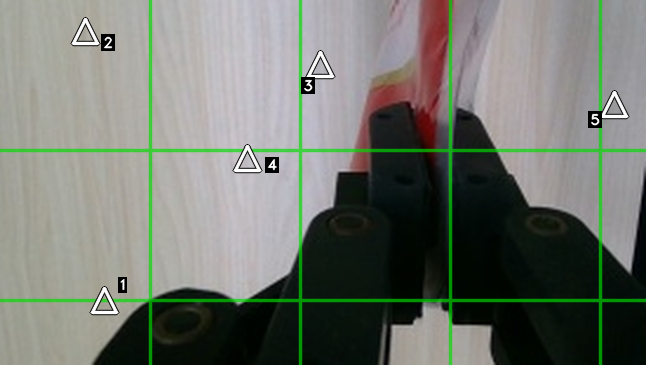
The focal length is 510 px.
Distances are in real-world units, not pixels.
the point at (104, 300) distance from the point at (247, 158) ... 20.1cm.
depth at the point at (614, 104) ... 31.0cm.
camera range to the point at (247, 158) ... 40.7cm.
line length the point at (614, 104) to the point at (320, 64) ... 20.3cm.
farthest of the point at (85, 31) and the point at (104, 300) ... The point at (104, 300).
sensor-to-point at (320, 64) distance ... 36.9cm.
